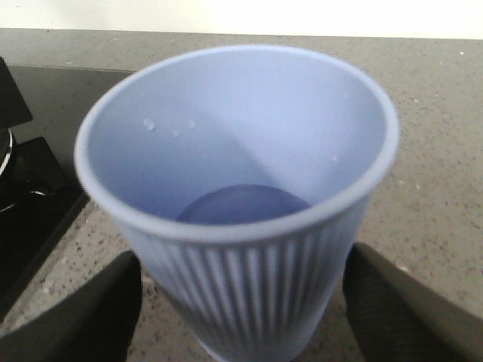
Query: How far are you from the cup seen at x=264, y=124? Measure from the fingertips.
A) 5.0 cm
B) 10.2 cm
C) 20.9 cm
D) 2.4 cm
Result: A
